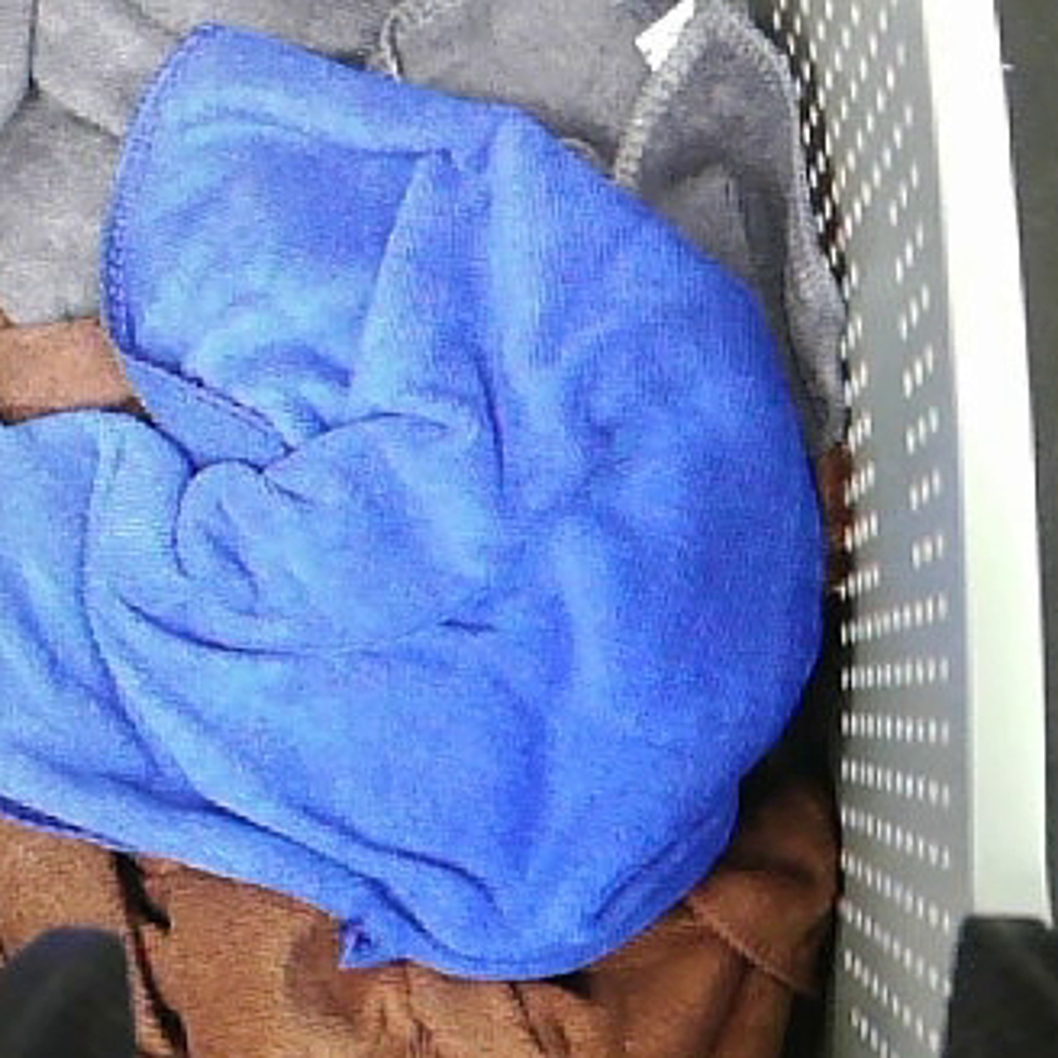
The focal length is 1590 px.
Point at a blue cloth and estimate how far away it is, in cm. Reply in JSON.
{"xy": [420, 633], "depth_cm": 33.8}
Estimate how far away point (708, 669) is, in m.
0.336
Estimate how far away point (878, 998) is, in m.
0.311
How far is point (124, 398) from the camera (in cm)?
34.4
